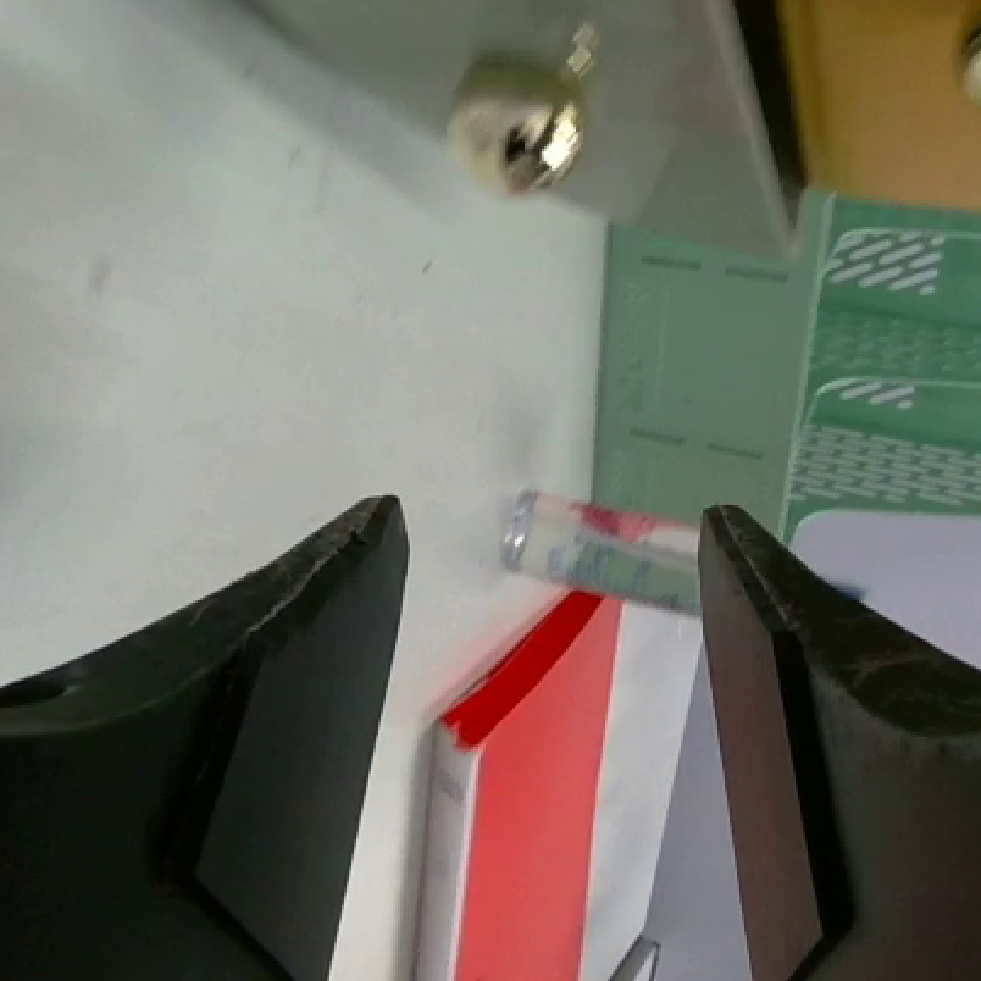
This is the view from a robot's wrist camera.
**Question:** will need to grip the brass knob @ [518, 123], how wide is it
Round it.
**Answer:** 2 cm

